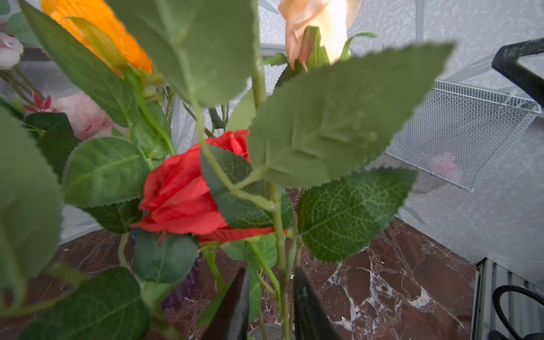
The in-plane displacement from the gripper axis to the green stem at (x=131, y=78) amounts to 90 mm to the left and 81 mm up.
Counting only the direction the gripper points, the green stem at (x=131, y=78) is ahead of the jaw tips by 76 mm.
